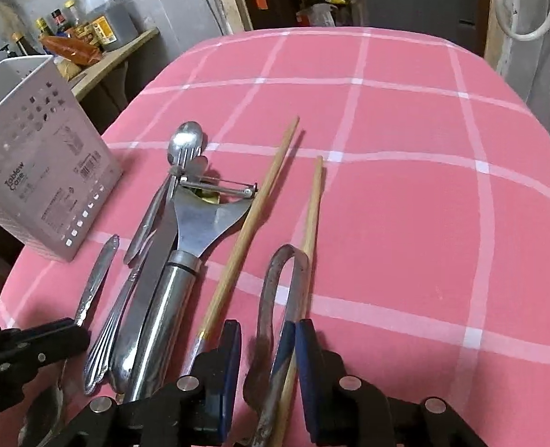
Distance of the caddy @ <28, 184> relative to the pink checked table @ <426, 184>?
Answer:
It's about 10.3 inches.
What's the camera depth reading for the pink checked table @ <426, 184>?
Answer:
The pink checked table @ <426, 184> sits about 6.1 inches away.
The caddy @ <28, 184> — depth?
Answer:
I'd say 5.7 inches.
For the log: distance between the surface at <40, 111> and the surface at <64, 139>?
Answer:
I'd say 1.3 inches.
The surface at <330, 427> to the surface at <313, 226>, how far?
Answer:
Approximately 4.3 inches.
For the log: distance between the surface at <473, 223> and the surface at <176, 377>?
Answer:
It's about 7.1 inches.
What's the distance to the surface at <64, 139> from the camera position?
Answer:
6.7 inches or so.
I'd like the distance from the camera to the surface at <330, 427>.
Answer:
The surface at <330, 427> sits about 2.4 inches away.
